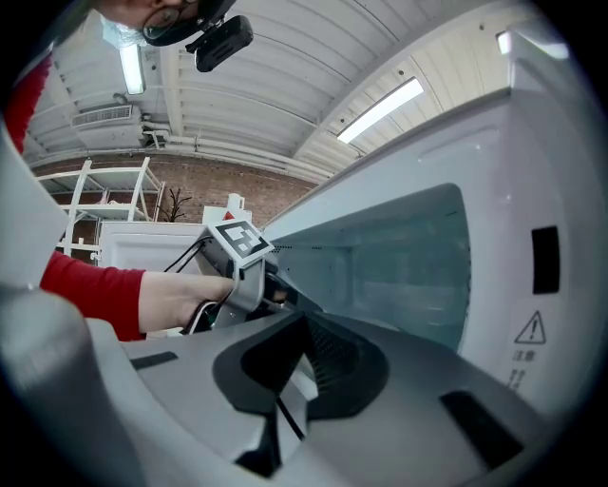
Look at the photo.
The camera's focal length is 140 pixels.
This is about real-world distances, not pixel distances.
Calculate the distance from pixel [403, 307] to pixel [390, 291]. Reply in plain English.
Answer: Roughly 4.7 cm.
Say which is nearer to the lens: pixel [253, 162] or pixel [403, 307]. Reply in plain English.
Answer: Pixel [403, 307], by the look of it.
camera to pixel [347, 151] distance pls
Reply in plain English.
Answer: I'd say 232.0 cm.
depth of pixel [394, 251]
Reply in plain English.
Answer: 30.2 cm from the camera.
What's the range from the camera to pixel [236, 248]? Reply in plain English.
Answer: Maybe 15.1 cm.
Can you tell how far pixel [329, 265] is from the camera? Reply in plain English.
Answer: It's roughly 35.5 cm from the lens.
